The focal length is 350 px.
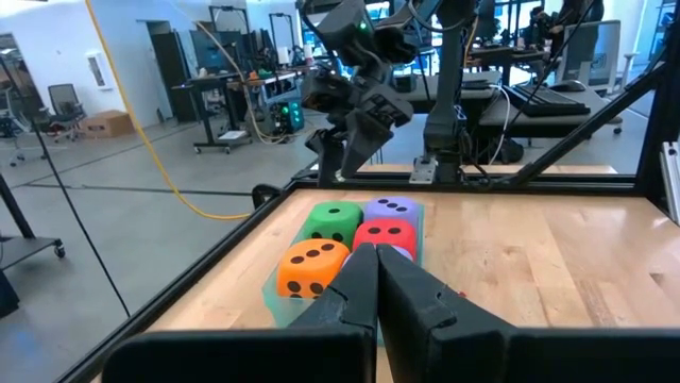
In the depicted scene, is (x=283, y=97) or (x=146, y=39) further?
(x=146, y=39)

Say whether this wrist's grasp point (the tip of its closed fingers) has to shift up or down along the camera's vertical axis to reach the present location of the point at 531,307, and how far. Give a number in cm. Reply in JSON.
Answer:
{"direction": "down", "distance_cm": 11.9}

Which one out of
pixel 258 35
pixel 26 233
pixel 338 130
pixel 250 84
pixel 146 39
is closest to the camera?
pixel 338 130

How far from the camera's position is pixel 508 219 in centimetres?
61.9

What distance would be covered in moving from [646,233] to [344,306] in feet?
2.184

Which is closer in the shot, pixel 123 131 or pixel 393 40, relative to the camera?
pixel 393 40

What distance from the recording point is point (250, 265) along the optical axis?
0.571m

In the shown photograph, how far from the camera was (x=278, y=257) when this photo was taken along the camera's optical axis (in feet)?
1.912

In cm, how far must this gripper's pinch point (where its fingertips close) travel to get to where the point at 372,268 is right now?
2.3

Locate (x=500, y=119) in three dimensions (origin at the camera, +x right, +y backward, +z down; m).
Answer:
(0.481, -1.043, -0.230)

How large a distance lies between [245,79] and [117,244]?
2.938 m

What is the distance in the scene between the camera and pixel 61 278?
220.4cm

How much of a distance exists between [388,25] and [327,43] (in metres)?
0.114

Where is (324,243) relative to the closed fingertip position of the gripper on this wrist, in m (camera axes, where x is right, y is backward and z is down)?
(-0.034, -0.340, 0.043)

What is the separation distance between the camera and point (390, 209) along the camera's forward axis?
1.715 feet

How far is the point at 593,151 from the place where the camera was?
2.955m

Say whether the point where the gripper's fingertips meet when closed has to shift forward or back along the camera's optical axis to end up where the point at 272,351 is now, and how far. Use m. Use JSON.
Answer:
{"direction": "back", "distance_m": 0.074}

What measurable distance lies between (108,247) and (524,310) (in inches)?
112.89

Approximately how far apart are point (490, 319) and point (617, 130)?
4.413m

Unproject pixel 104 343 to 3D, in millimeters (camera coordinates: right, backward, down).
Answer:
(-292, -417, 181)

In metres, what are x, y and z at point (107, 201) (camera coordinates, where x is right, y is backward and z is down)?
(-2.320, -3.370, 0.062)

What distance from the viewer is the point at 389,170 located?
87.9 centimetres

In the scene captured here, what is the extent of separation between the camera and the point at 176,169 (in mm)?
4107

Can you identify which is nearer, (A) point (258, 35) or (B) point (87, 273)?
(B) point (87, 273)

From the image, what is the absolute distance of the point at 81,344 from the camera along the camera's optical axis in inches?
64.63

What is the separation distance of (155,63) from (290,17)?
2463 millimetres

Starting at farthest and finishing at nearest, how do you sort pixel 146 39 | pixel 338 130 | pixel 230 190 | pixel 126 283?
pixel 146 39 → pixel 230 190 → pixel 126 283 → pixel 338 130
